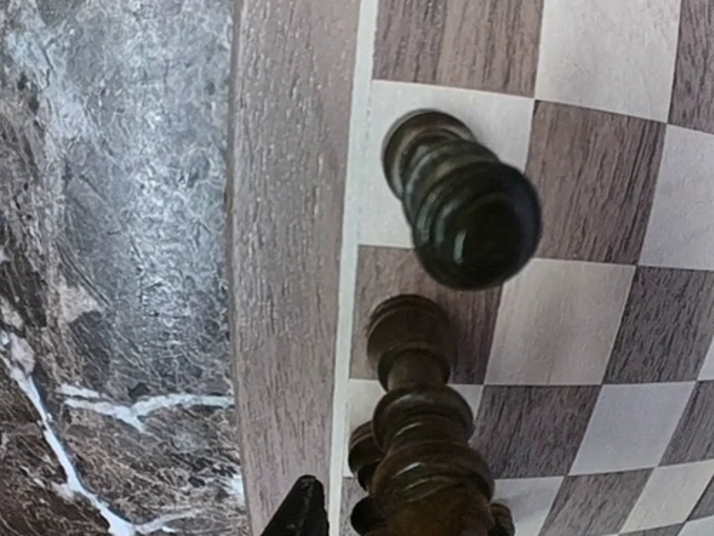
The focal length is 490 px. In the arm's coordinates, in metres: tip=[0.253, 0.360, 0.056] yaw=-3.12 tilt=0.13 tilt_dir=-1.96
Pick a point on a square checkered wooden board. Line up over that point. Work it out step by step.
Square checkered wooden board: at (644, 55)
Going straight down, the gripper lands at: (383, 496)
Gap right in the image ≈ 0.052 m
Gap up in the image ≈ 0.088 m
Image right, in the arm's axes = (cos(yaw), sin(yaw)) = (cos(-3.12), sin(-3.12)) = (-1.000, -0.022)
Image up, in the arm's axes = (-sin(yaw), cos(yaw)) = (0.022, -1.000)
Move = gap right × image right + gap up × image up = 0.052 × (-1.000, -0.022) + 0.088 × (0.022, -1.000) = (-0.050, -0.089) m
Goal = tip + move = (0.253, 0.360) + (-0.050, -0.089) = (0.203, 0.271) m
Length of the move = √((-0.050)² + (-0.089)²) = 0.102 m
Lined up before the move (within 0.02 m)? 0.102 ≥ 0.02, so no
